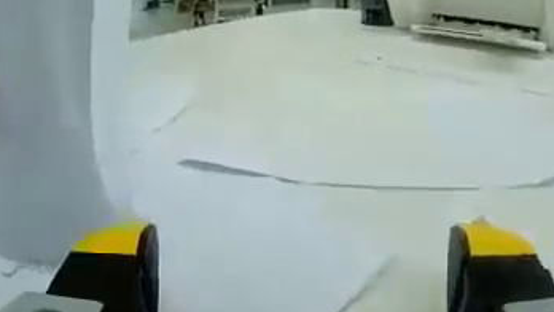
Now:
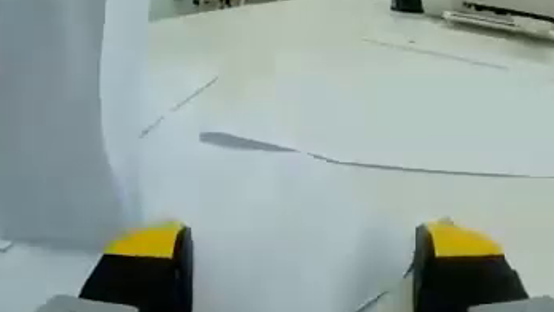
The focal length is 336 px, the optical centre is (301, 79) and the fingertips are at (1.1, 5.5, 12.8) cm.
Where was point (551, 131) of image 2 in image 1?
[515, 141]
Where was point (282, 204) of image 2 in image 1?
[259, 225]
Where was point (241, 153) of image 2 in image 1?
[220, 178]
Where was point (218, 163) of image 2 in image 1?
[201, 187]
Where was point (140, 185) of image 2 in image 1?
[133, 207]
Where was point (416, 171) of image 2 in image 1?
[379, 188]
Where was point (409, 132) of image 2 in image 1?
[378, 150]
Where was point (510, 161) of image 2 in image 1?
[473, 174]
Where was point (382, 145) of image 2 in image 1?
[351, 164]
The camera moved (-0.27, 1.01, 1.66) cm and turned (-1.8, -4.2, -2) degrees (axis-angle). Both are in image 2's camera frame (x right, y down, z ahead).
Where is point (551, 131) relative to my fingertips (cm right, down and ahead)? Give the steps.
Match in image 1: (515, 141)
Lens distortion: too large to triangulate
Estimated depth ≈ 19.3 cm
Right of the camera ≈ 18.2 cm
Down from the camera ≈ 3.8 cm
From the fingertips = (right, down, depth) - fingertips = (18.2, 3.8, 19.3) - (1.1, 5.5, 12.8) = (17.1, -1.7, 6.5) cm
Between the fingers? no
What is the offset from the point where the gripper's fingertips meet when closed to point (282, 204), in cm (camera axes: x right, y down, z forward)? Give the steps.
Match in image 1: (259, 225)
Lens distortion: too large to triangulate
Estimated depth ≈ 14.5 cm
Right of the camera ≈ -0.9 cm
Down from the camera ≈ 5.7 cm
From the fingertips = (right, down, depth) - fingertips = (-0.9, 5.7, 14.5) - (1.1, 5.5, 12.8) = (-2.0, 0.2, 1.7) cm
Between the fingers? no
